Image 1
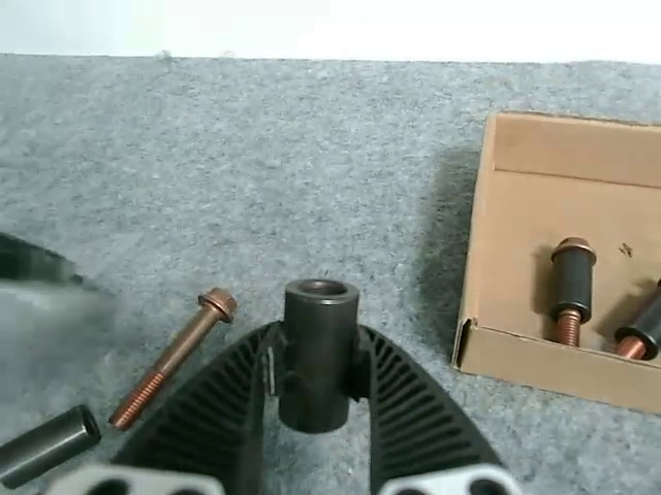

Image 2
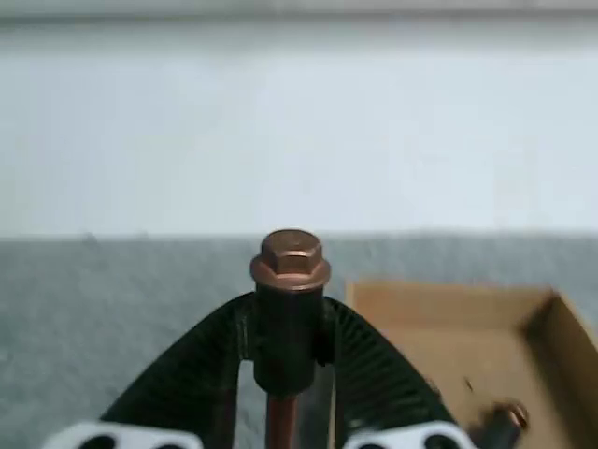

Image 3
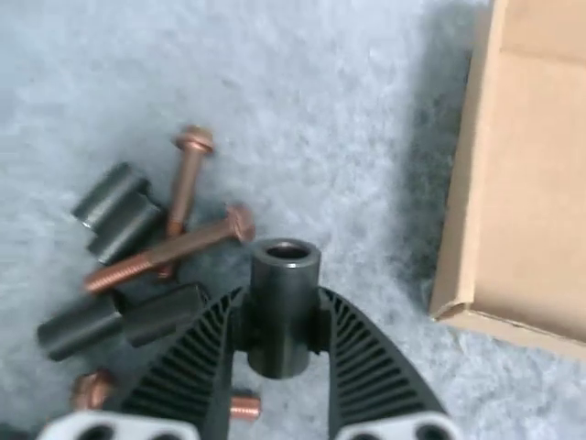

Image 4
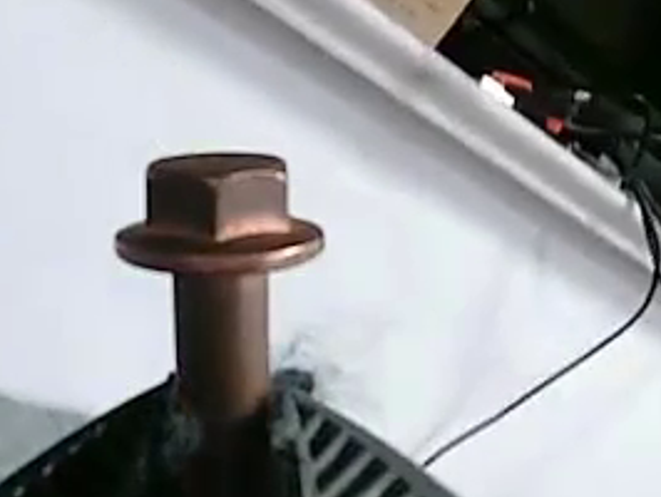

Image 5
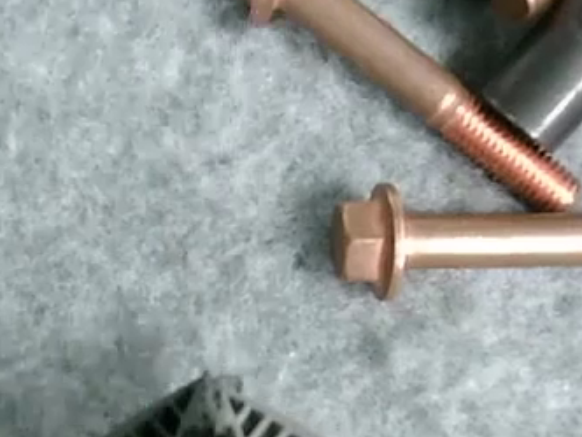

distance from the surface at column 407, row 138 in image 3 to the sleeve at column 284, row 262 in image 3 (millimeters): 124
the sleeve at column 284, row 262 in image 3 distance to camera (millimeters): 109
